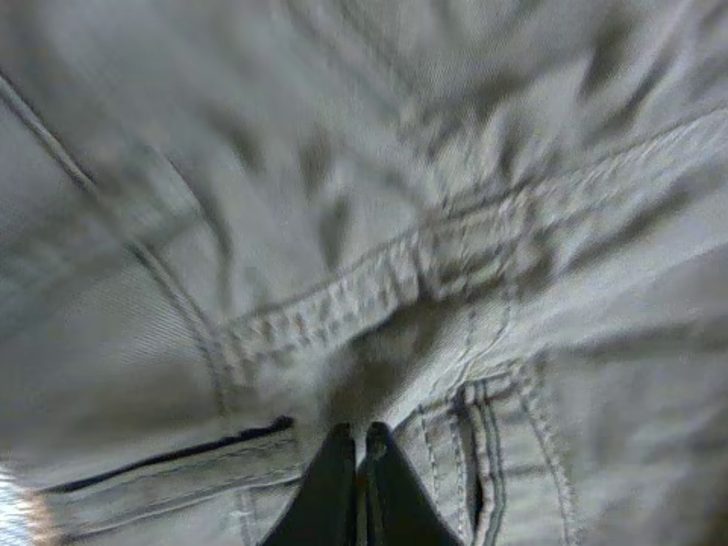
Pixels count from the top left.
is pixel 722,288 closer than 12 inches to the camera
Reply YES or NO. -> YES
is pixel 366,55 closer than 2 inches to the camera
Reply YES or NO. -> NO
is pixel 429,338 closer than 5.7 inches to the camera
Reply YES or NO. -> YES
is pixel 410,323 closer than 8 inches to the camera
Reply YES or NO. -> YES
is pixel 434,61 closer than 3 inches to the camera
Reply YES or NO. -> NO
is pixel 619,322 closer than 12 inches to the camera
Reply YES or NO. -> YES
